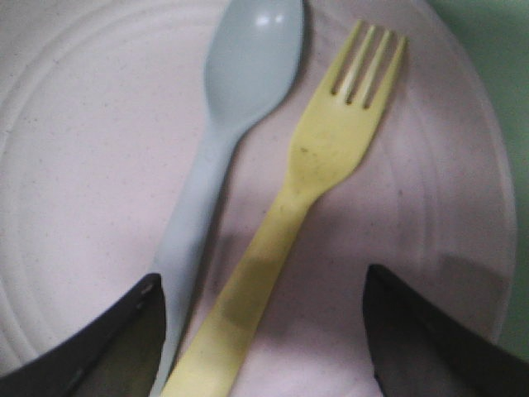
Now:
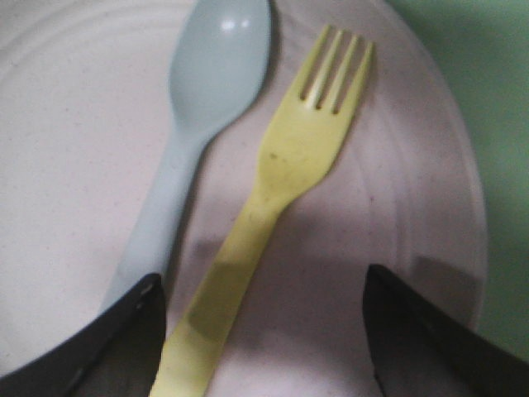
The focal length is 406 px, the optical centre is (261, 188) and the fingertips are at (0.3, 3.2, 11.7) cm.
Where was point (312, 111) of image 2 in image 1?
[342, 106]
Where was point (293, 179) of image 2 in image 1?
[323, 173]
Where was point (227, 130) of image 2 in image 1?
[260, 124]
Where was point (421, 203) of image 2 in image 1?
[450, 199]
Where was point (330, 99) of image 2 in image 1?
[361, 94]
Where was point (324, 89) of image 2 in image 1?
[355, 84]
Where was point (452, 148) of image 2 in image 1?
[483, 142]
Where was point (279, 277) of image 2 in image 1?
[307, 268]
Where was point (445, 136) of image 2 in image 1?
[476, 130]
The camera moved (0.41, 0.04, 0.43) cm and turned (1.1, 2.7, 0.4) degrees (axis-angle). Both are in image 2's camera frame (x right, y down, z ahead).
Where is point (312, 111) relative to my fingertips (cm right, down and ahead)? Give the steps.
Same point in image 1: (342, 106)
Lens distortion: small
Corrected for the turn = (342, 106) rotated by (-1.1, -2.7, -0.4) degrees = (321, 114)
Disparity in x = 321 − 312 = 9 px, too small to triangulate
Estimated depth ≈ 13.0 cm
Right of the camera = (x − centre x) × depth ÷ focal length = (312 − 261) × 13.0 ÷ 406 = 1.6 cm
Down from the camera = (y − centre y) × depth ÷ focal length = (111 − 188) × 13.0 ÷ 406 = -2.5 cm
Offset = (right, down, depth) − fingertips = (1.6, -2.5, 13.0) − (0.3, 3.2, 11.7) = (1.3, -5.7, 1.3) cm
Would closing now pinch that exact spot? no
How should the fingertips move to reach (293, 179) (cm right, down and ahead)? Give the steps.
Same point in image 1: (323, 173)
Lens distortion: small, but the point shifts too little to triangulate reliably
Estimated depth ≈ 13.1 cm
Right of the camera = (x − centre x) × depth ÷ focal length = (293 − 261) × 13.1 ÷ 406 = 1.0 cm
Down from the camera = (y − centre y) × depth ÷ focal length = (179 − 188) × 13.1 ÷ 406 = -0.3 cm
Offset = (right, down, depth) − fingertips = (1.0, -0.3, 13.1) − (0.3, 3.2, 11.7) = (0.7, -3.5, 1.4) cm
Would closing now pinch that exact spot? no
